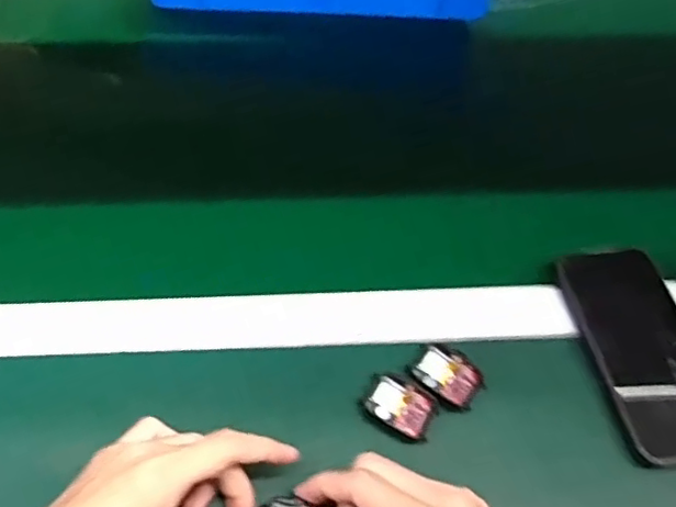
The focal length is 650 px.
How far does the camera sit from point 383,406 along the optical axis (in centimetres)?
45.3

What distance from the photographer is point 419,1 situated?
665 millimetres

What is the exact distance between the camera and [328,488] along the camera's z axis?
383mm

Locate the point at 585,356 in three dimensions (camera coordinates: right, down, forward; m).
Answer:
(0.166, 0.072, 0.502)

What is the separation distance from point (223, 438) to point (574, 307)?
287 millimetres

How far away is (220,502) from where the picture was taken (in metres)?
0.398

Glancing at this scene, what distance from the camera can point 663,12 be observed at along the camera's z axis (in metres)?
0.850

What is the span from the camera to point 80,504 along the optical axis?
0.316 meters

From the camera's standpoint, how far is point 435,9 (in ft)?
2.215

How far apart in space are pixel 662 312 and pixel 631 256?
4.6 centimetres

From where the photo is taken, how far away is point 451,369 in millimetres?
477

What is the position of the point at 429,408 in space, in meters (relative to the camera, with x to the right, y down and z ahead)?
(0.056, 0.104, 0.455)

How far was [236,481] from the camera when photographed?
38.8 centimetres

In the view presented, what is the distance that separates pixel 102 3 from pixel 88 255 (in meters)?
0.374

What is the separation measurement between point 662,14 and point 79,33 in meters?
0.700

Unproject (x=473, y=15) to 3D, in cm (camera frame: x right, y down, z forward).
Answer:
(13.1, -24.6, 71.6)
